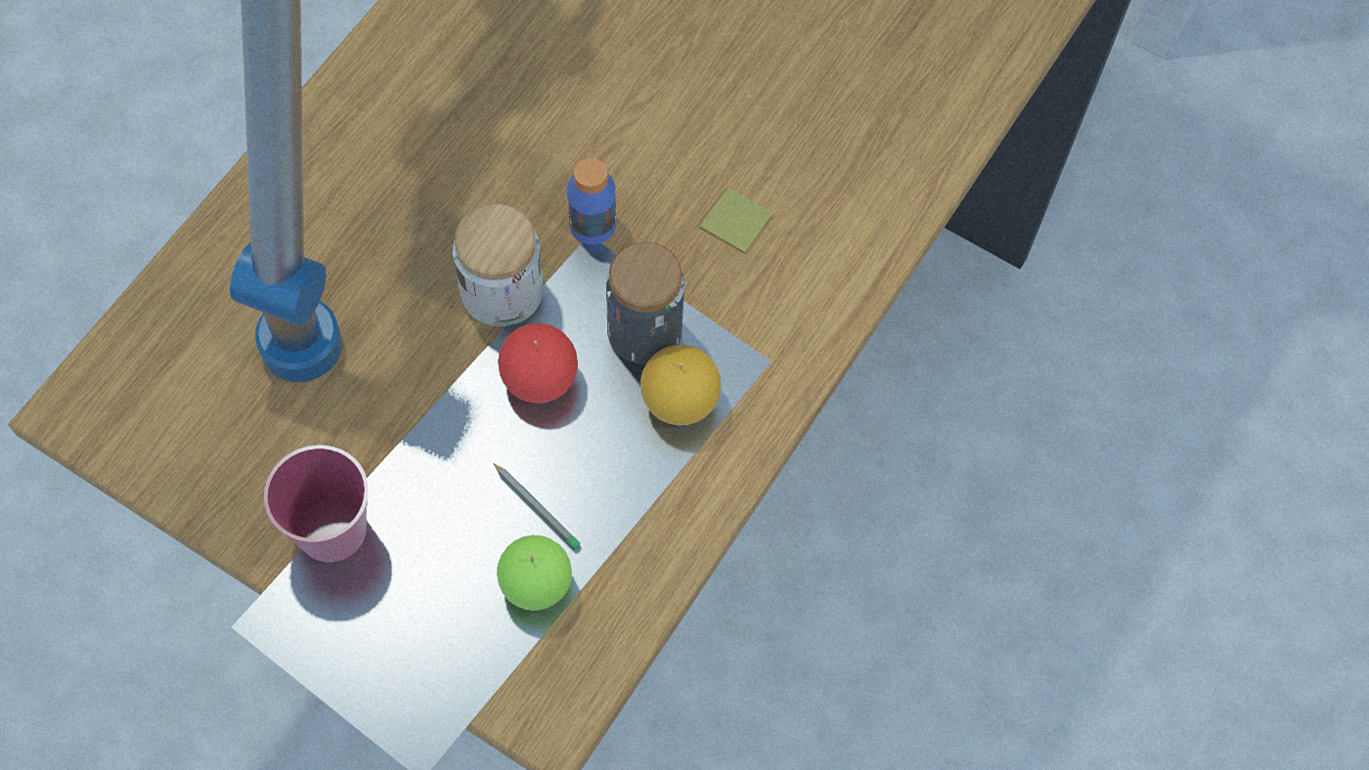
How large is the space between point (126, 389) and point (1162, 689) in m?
1.399

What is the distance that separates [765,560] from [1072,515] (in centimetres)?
42.2

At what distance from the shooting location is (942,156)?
1808mm

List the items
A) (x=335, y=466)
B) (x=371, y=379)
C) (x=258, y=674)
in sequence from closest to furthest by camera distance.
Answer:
1. (x=335, y=466)
2. (x=371, y=379)
3. (x=258, y=674)

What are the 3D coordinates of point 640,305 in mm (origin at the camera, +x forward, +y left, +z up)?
(1600, 38, 68)

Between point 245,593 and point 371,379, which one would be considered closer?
point 371,379

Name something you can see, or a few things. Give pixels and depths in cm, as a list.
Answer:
- bottle (592,202): 169.2 cm

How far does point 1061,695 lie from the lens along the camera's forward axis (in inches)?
94.99

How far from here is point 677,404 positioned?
5.349 feet

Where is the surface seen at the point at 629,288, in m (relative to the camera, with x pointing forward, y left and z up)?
(1.605, 0.048, 0.083)

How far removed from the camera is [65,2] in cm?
282.2

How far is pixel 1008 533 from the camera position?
8.216 ft

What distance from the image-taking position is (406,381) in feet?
5.556

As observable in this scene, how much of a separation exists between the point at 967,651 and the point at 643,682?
0.424 metres

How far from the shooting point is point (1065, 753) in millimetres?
2381

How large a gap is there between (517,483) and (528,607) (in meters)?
0.125

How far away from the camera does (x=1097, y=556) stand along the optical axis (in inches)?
98.17

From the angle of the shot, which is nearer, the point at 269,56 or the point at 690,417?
the point at 269,56
